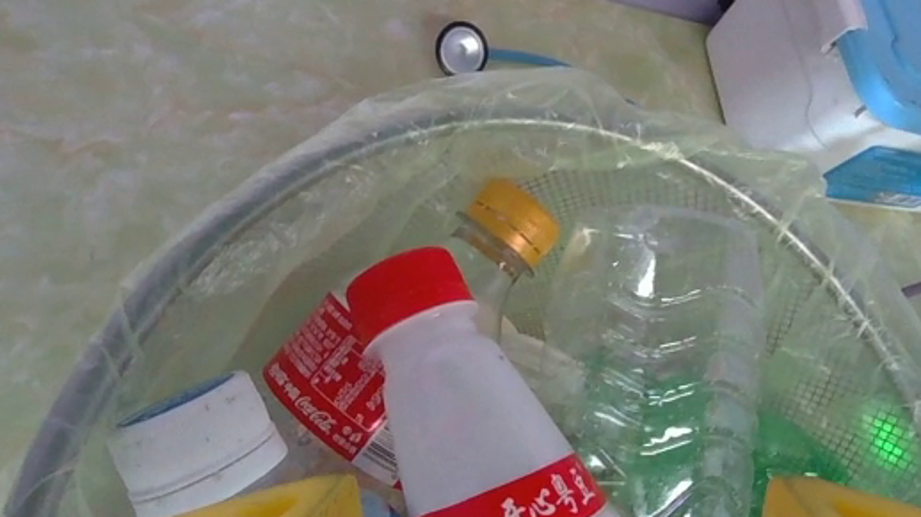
The distance from the fingertips to the bin at 162,285 is 0.102 m.
Relative to the end effector, the white red-capped bottle at 463,425 falls on the left.
Depth-wise, along the approach, the white red-capped bottle at 463,425 lies in front of the fingers by 0.050 m.
For the fingers to line up with the yellow-capped bottle at 512,222, the hand should shift 0.016 m to the left.
To be level with the yellow-capped bottle at 512,222, the gripper must still advance 0.130 m.
